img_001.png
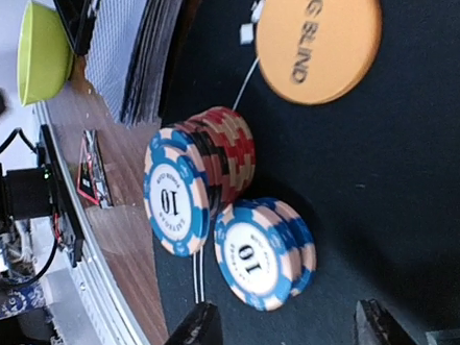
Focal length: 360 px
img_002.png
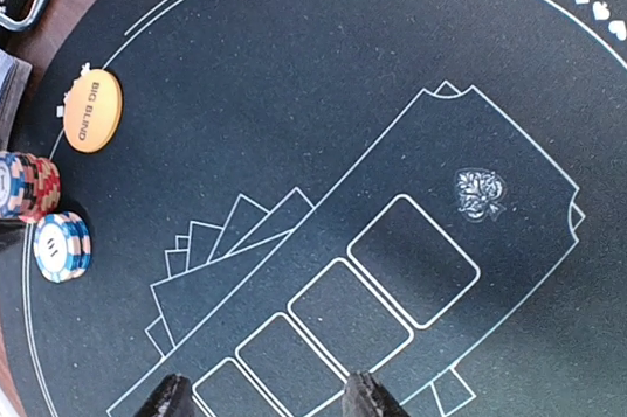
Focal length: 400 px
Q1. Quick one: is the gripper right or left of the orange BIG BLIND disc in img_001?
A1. left

